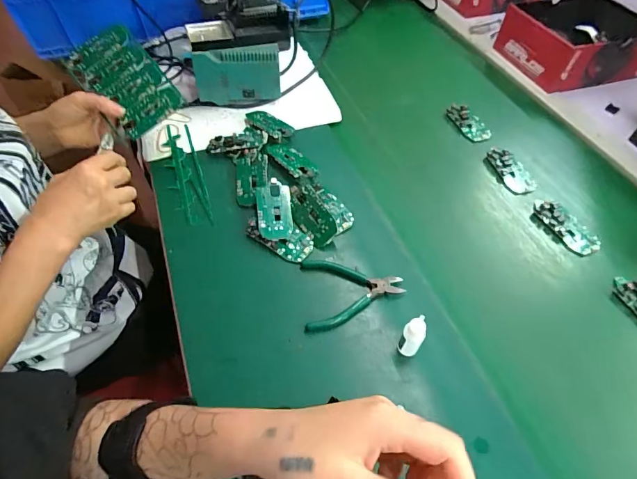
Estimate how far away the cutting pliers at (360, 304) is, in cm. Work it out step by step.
Edges: (305, 331), (403, 279)
Physical span parallel to the image plane ≈ 13.4 cm
Span in the image = √((403 - 305)² + (331 - 279)²) = 111 px
Focal length ≈ 390 px
Depth = focal length · physical span / span in the image = 390 · 13.4 / 111 = 47.1 cm
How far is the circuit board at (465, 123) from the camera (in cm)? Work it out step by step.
Edges: (451, 105), (486, 140)
Physical span parallel to the image plane ≈ 8.9 cm
Span in the image = √((486 - 451)² + (140 - 105)²) = 49 px
Depth = focal length · physical span / span in the image = 390 · 8.9 / 49 = 70.8 cm
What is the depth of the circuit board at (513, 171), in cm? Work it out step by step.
Edges: (492, 148), (527, 193)
Physical span parallel to the image plane ≈ 9.1 cm
Span in the image = √((527 - 492)² + (193 - 148)²) = 57 px
Depth = focal length · physical span / span in the image = 390 · 9.1 / 57 = 62.3 cm
